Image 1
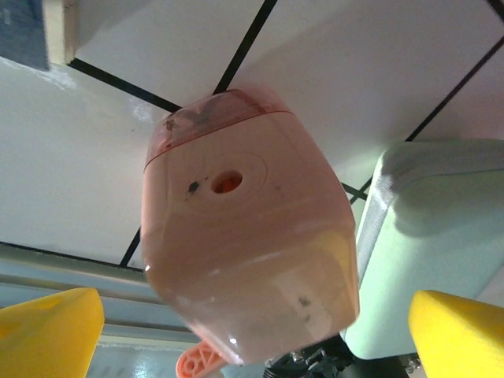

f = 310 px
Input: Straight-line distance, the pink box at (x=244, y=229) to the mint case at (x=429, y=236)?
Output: About 10.2 cm.
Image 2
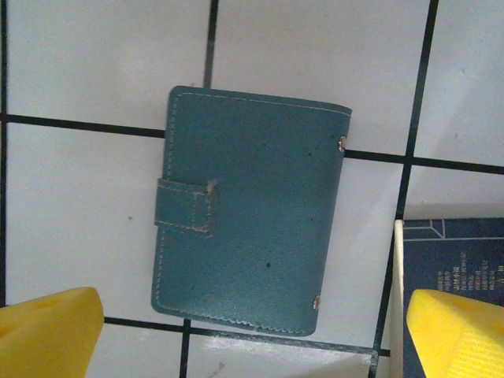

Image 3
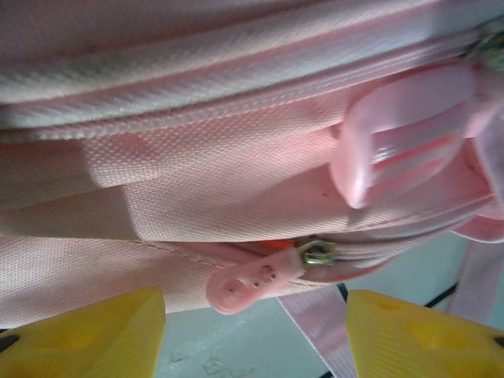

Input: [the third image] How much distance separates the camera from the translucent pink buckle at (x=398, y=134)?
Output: Maybe 6.9 cm.
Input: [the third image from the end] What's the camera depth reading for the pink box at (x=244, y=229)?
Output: Looks like 7.2 cm.
